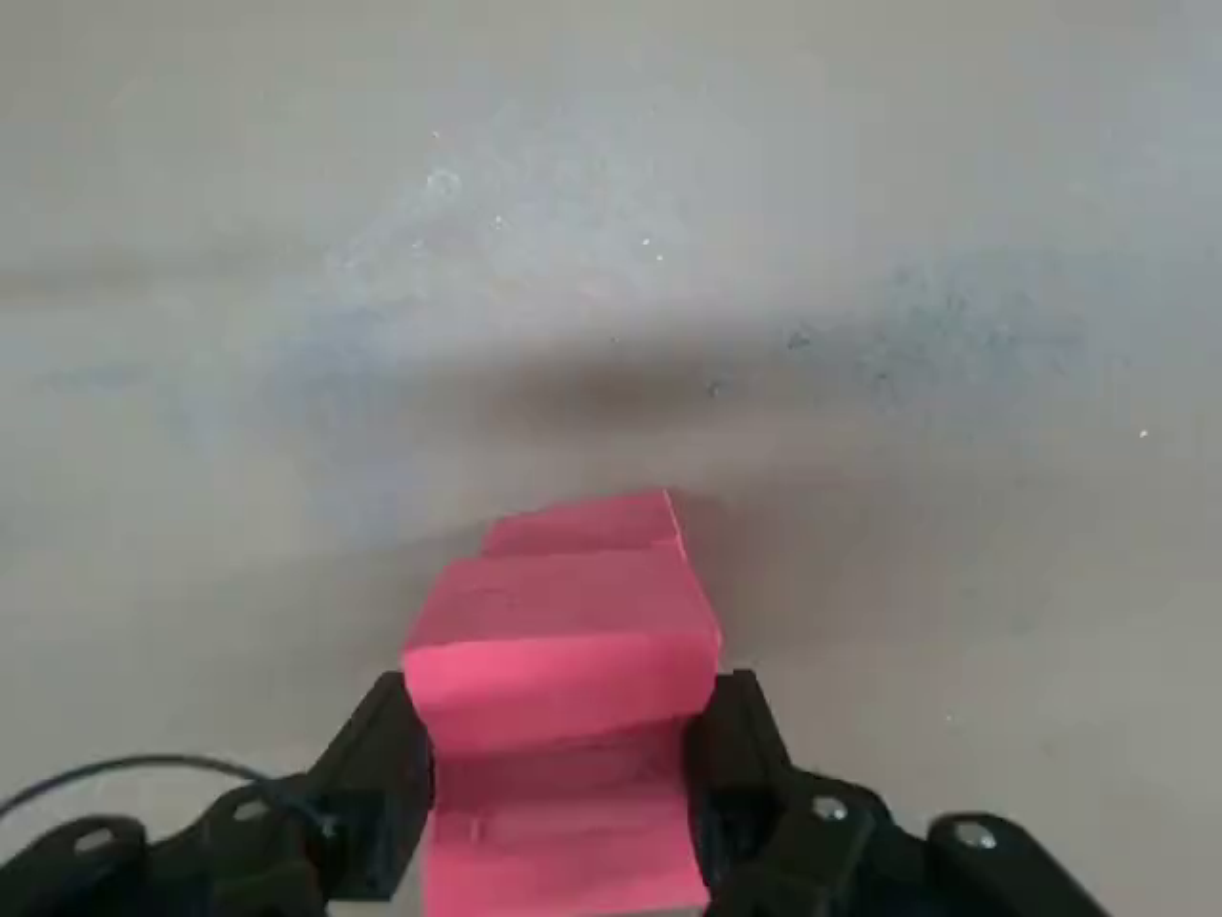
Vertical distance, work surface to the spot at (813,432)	0.0 centimetres.
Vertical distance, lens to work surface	25.3 centimetres.
